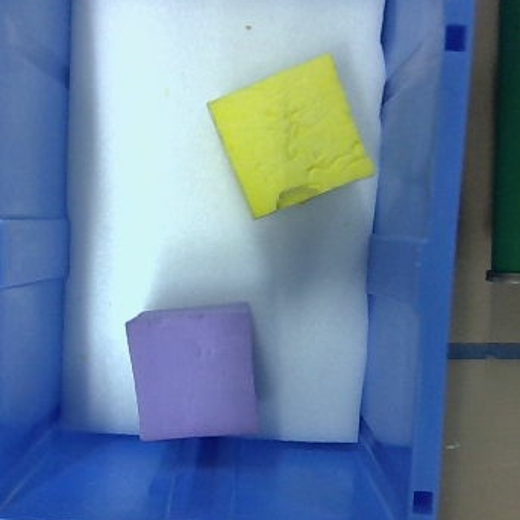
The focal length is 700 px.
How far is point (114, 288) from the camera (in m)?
0.391
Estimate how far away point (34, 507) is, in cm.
31.3
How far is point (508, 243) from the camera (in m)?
0.346
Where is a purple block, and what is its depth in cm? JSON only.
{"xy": [191, 372], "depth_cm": 34.0}
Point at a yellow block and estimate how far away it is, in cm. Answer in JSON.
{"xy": [290, 135], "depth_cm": 32.6}
